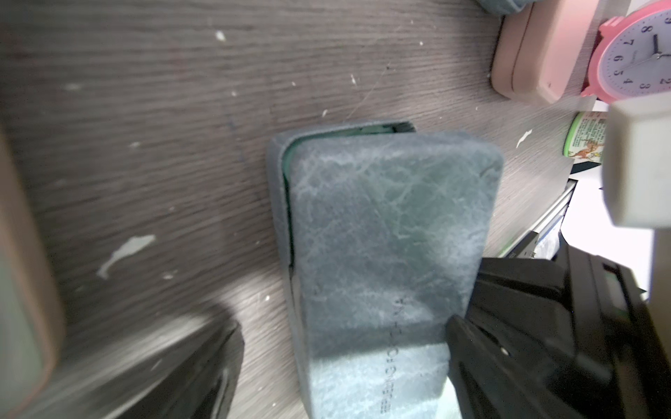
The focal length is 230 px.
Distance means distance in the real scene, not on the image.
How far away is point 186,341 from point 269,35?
106 mm

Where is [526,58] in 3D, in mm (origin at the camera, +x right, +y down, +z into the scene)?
(114, -83, 144)

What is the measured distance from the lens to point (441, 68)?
0.420ft

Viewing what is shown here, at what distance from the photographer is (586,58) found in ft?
0.920

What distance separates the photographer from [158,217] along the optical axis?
0.231ft

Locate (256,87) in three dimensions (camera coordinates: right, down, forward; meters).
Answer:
(-0.027, -0.035, 0.076)

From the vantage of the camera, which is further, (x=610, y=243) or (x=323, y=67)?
(x=610, y=243)

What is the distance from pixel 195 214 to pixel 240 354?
0.210 feet

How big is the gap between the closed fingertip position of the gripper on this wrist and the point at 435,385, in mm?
55

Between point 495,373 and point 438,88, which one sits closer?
point 495,373

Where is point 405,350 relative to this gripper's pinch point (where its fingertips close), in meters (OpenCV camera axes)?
(0.026, 0.006, 0.000)

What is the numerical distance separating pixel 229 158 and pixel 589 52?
0.426m

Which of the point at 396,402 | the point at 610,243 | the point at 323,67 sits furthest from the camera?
the point at 610,243

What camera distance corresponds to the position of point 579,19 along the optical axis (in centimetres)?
15.0

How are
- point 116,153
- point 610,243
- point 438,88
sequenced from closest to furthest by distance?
point 116,153 → point 438,88 → point 610,243

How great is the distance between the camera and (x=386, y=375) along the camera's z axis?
0.326 feet

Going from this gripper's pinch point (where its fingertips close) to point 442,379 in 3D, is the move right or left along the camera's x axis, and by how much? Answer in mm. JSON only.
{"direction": "right", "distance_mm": 47}

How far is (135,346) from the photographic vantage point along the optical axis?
0.255 ft

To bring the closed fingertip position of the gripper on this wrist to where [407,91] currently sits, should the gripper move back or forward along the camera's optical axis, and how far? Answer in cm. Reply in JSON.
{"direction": "forward", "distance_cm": 2.2}

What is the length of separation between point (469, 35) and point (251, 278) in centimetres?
16.7

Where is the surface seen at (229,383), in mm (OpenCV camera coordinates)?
(-45, 68, 94)

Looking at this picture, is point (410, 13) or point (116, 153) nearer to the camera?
point (116, 153)

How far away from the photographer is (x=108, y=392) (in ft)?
0.253

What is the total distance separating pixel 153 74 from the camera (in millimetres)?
60

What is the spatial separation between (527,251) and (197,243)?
1.445 ft

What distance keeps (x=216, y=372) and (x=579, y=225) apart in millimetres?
690

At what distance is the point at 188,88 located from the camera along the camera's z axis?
65 mm
